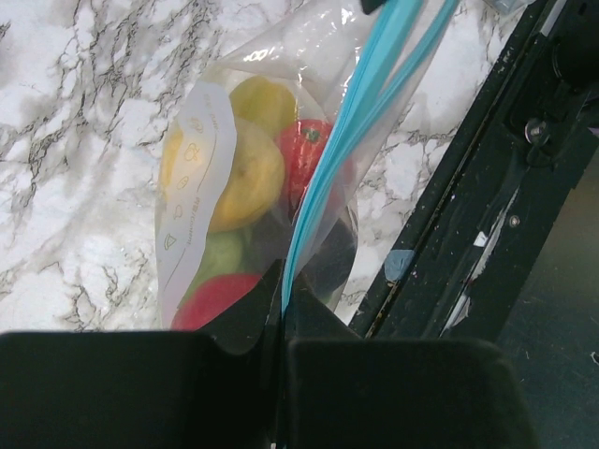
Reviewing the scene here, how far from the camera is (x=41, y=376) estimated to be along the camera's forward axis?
3.0 cm

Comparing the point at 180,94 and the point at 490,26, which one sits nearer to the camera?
the point at 180,94

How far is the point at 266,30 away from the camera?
0.330m

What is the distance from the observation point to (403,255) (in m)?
0.366

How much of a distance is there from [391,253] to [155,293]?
0.222 m

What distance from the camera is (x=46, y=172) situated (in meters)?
0.296

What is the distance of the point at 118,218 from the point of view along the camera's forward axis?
0.308 metres

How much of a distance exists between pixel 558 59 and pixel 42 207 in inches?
20.27

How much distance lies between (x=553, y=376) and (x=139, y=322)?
0.436 m

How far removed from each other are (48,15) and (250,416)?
366mm

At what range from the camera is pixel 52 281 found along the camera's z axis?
29.8cm

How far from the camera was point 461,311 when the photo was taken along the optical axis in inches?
14.83

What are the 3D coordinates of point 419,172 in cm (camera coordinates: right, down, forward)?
(11.7, -5.6, 36.4)

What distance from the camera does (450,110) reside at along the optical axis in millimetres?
371

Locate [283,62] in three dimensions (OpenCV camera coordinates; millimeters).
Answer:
(-17, -151, 331)

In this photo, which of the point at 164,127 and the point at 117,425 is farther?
the point at 164,127

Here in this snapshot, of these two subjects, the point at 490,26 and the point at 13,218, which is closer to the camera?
the point at 13,218
